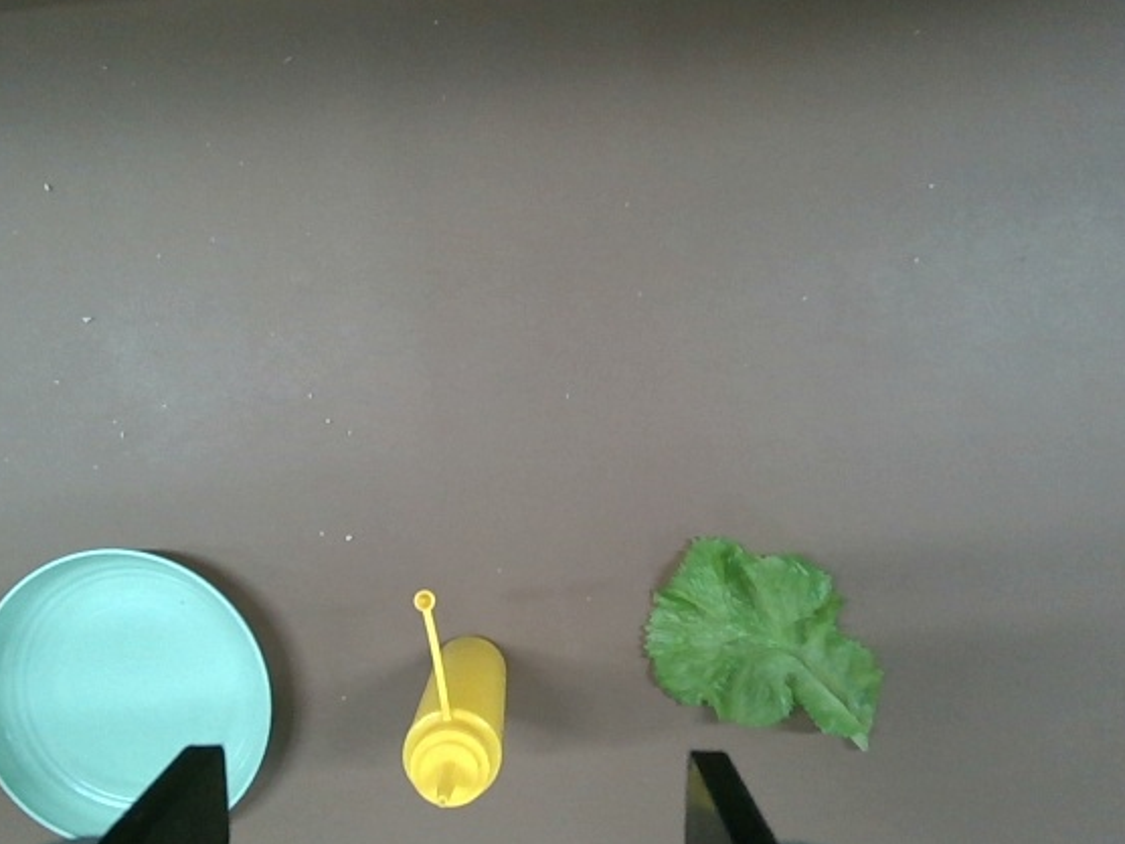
Prompt: In the picture, is moving to the lettuce seen at (747, 642) from the centre a move away from or towards the right edge?
A) towards
B) away from
Response: A)

Prompt: If something is placed just right of the lettuce seen at (747, 642) in the picture, is it on the side of the lettuce seen at (747, 642) that faces the yellow squeeze bottle seen at (456, 733)?
A) no
B) yes
Response: A)

